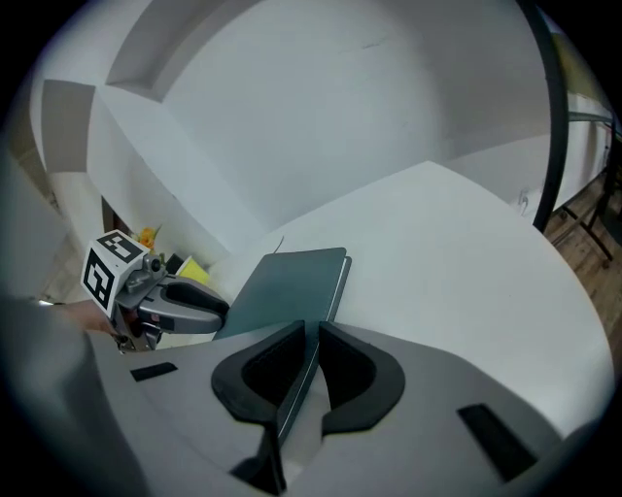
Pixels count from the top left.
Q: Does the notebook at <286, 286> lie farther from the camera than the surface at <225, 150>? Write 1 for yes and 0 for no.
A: 0
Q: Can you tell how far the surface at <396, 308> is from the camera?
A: Its depth is about 10.3 centimeters.
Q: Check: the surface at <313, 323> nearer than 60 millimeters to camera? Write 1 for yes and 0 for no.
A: 0
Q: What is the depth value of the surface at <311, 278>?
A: Roughly 14.9 centimeters.
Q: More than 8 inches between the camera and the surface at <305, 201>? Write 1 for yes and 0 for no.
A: 1
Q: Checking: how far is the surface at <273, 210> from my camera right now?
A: Estimated at 48.7 centimeters.
